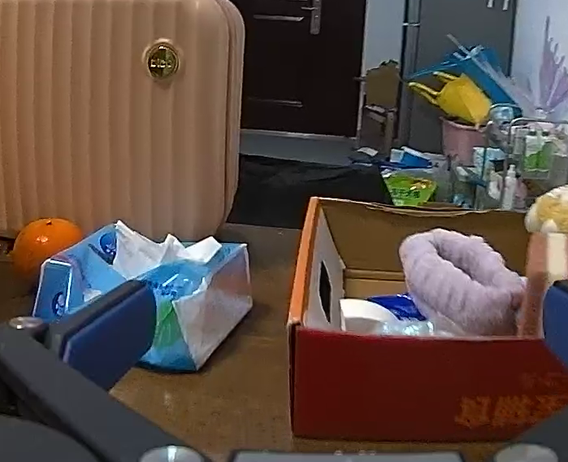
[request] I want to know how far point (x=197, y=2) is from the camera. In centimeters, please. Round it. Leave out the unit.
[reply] 45
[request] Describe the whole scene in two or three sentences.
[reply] A pale pink ribbed suitcase stands behind an orange and a blue and white pack of tissues on a brown surface. To the right is an open red cardboard box holding a fuzzy lilac item and other small things. In the background there is a dark door and a cluttered area with bottles, bags and a pink bucket.
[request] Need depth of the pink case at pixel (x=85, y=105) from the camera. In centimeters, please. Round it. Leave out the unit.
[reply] 48
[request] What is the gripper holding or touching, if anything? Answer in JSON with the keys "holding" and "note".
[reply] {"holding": null, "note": "The jaws are open with nothing gripped between them."}
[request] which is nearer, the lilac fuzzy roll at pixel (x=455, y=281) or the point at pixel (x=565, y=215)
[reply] lilac fuzzy roll
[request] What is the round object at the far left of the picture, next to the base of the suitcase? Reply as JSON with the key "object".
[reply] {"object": "orange fruit"}
